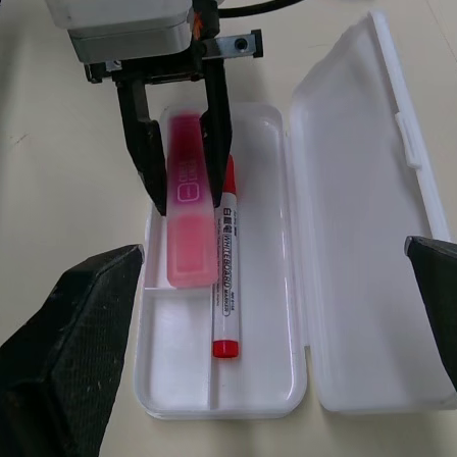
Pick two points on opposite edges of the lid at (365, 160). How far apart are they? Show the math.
Actual span ≈ 18.9 cm
Edge pixels: (357, 24), (381, 410)
Apparent span = √((381 - 357)² + (410 - 24)²) = 387 px
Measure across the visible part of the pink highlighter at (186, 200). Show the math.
Actual span ≈ 2.5 cm
Edge pixels: (167, 201), (211, 200)
Apparent span = √((211 - 167)² + (201 - 200)²) = 44 px
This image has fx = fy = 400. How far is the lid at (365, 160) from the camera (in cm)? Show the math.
Depth = focal length · actual span / apparent span = 400 · 18.9 / 387 = 19.5 cm
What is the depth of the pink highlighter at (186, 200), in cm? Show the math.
Depth = focal length · actual span / apparent span = 400 · 2.5 / 44 = 22.7 cm
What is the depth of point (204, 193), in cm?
23.4
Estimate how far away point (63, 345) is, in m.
0.061
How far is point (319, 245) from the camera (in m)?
0.228
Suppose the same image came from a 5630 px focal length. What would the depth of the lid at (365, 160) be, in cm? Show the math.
Depth = focal length · actual span / apparent span = 5630 · 18.9 / 387 = 275.0 cm
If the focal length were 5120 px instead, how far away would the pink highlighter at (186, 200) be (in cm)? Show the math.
Depth = focal length · actual span / apparent span = 5120 · 2.5 / 44 = 290.9 cm
